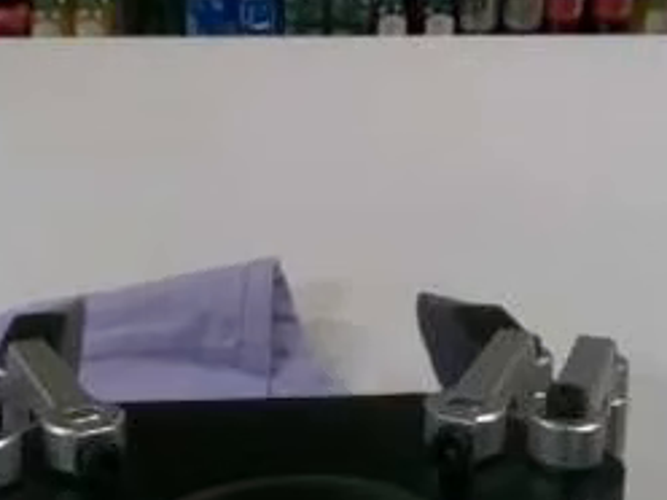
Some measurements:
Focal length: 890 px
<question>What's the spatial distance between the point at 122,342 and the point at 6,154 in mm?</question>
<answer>169 mm.</answer>
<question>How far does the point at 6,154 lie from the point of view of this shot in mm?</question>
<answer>469 mm.</answer>
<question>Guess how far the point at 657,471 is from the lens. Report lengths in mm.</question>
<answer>317 mm.</answer>
